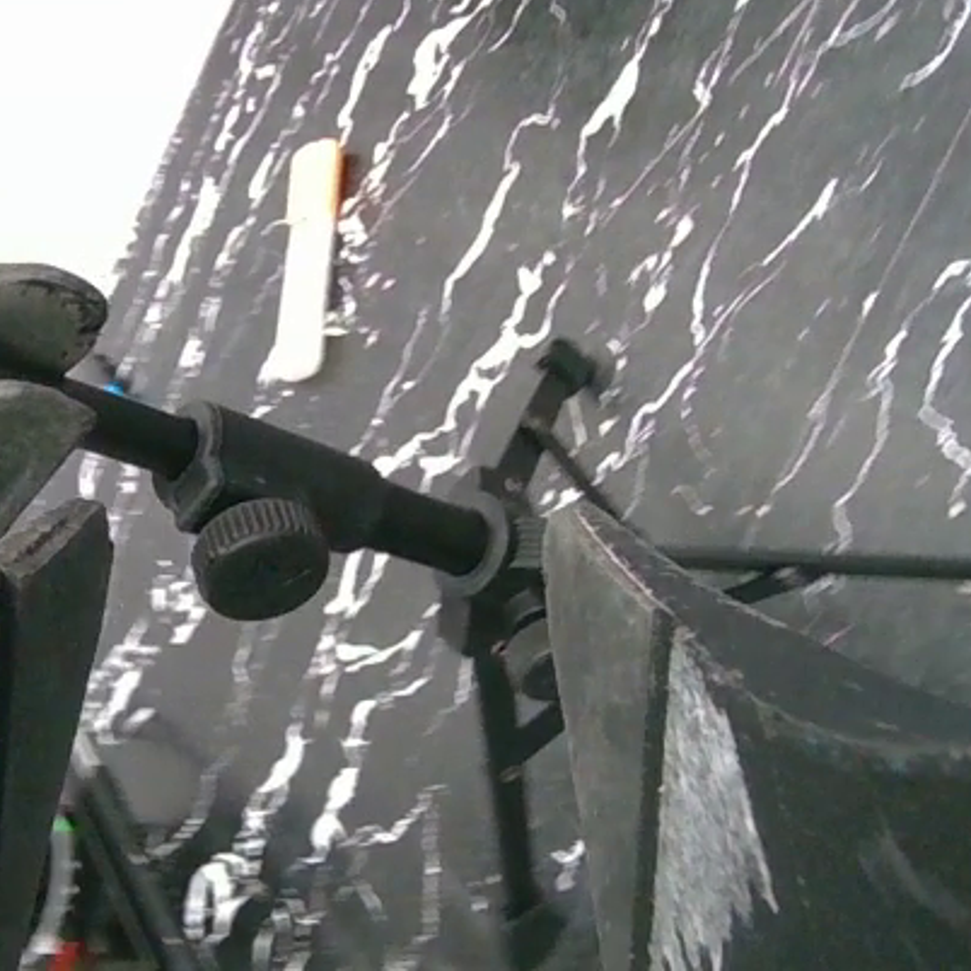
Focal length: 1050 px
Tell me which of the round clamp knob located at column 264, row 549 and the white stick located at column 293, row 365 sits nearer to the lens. The round clamp knob.
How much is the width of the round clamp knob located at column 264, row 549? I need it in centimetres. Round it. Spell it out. Two centimetres.
